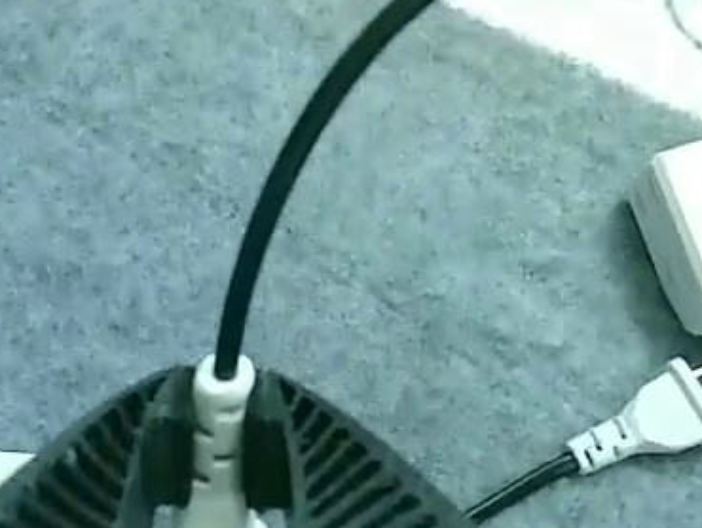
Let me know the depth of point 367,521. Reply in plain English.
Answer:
Along the camera's viewing axis, point 367,521 is 9.6 cm out.
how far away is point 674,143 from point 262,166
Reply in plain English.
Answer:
The real-world distance between point 262,166 and point 674,143 is approximately 12.9 cm.
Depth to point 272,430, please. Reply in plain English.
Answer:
Looking through the camera, point 272,430 is about 11.5 cm away.
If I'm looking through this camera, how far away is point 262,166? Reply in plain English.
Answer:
In camera coordinates, point 262,166 has a depth of 27.3 cm.
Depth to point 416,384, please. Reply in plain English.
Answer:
The estimated depth of point 416,384 from the camera is 24.7 cm.
